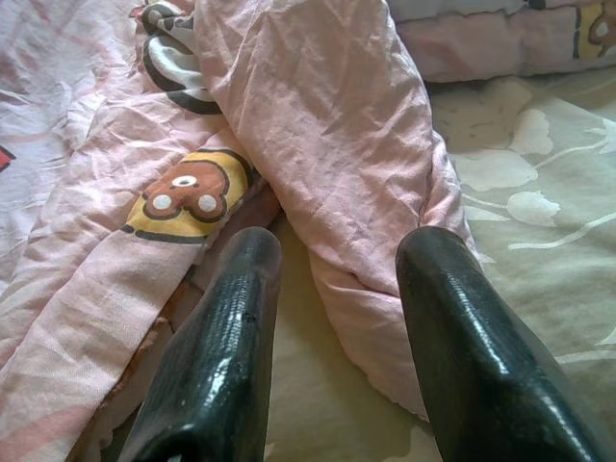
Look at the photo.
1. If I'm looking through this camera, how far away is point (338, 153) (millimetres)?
216 millimetres
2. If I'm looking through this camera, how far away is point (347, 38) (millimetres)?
222 millimetres
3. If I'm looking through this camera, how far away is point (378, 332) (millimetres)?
186 millimetres
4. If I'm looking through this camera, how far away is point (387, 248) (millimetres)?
198 millimetres
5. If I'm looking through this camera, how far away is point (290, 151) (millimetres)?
214 millimetres
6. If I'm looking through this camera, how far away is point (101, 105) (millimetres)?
332 millimetres
